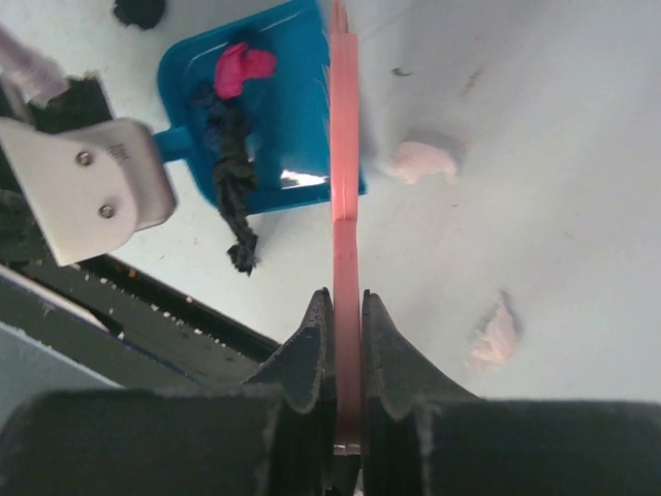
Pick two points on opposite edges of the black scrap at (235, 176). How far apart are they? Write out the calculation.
Physical size: about 2.7 cm
Endpoints: (214, 182), (254, 171)
Size in the image = sqrt((254 - 214)^2 + (182 - 171)^2) = 41 px
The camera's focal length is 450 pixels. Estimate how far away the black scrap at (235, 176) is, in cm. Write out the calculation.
Depth = focal length * physical size / size in the image = 450 * 2.7 / 41 = 29.6 cm
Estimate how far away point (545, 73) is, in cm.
27.2
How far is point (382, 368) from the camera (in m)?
0.086
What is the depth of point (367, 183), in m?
0.325
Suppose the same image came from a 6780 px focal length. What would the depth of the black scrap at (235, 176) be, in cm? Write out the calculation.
Depth = focal length * physical size / size in the image = 6780 * 2.7 / 41 = 446.5 cm
